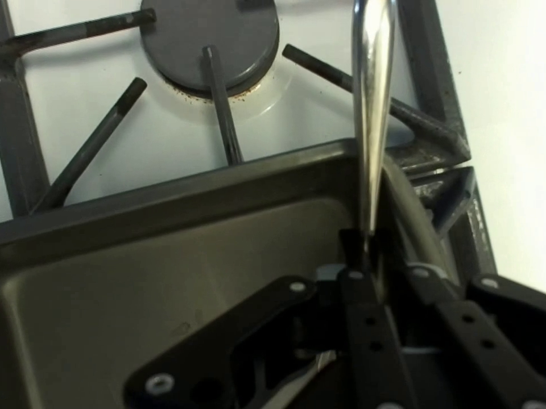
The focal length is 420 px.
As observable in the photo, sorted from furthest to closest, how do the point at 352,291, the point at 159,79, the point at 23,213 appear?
1. the point at 159,79
2. the point at 23,213
3. the point at 352,291

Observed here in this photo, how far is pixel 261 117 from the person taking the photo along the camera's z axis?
0.273 meters

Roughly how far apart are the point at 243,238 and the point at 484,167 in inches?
5.96

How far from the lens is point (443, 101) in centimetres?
23.9

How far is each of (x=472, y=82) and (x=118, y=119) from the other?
0.204m

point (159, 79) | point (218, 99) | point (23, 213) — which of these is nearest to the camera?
point (218, 99)

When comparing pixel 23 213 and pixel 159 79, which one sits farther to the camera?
pixel 159 79

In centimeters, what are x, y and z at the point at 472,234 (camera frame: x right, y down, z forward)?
(11.5, 1.7, 23.7)

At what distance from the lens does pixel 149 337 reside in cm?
21.5

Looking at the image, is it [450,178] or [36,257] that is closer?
[36,257]

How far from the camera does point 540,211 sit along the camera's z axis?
0.246 metres

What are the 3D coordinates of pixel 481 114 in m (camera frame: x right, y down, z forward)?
(0.126, -0.054, 0.246)

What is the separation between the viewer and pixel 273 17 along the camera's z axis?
0.808 ft

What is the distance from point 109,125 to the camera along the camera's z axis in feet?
0.737

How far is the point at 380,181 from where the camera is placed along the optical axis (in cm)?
16.3

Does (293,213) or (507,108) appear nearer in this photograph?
(293,213)

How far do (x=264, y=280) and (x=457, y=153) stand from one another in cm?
13.0

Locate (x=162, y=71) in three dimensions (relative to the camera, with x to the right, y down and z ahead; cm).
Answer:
(-6.5, -7.9, 25.0)

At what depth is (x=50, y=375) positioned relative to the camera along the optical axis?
21.6 centimetres

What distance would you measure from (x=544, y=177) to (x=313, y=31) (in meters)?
0.170

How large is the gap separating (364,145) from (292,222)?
74 millimetres

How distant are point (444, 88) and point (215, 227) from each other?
6.07 inches

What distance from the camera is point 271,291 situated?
119mm
